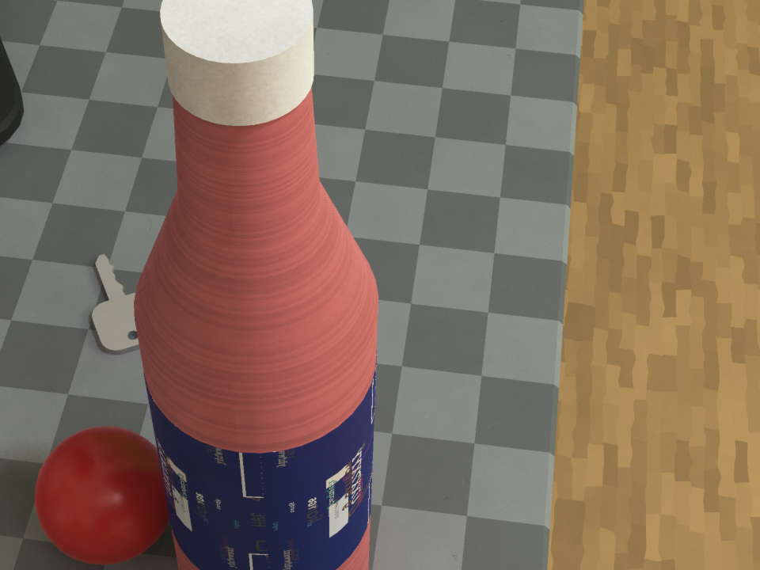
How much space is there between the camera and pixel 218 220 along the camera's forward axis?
32.0cm

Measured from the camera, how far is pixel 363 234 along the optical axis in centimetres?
56.0

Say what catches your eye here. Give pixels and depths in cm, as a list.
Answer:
- bottle [256,307]: 33.4 cm

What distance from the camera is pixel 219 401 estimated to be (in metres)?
0.349

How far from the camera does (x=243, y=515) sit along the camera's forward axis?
39.0 cm

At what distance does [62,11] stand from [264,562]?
312 mm

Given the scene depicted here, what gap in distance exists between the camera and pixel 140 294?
1.175ft

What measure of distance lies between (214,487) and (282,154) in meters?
0.111

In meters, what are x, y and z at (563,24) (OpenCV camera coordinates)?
(0.078, -0.111, 0.635)

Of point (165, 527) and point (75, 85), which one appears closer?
point (165, 527)

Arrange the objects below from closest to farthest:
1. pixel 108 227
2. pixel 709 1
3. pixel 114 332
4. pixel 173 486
pixel 173 486, pixel 114 332, pixel 108 227, pixel 709 1

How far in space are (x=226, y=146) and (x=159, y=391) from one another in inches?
3.36

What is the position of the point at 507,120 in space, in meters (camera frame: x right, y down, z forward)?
(0.051, -0.066, 0.599)

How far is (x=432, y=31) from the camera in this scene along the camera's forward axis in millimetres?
631

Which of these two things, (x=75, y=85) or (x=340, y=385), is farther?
(x=75, y=85)

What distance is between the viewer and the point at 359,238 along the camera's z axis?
1.833 feet

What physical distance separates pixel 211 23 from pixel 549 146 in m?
0.317

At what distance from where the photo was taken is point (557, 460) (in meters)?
1.216
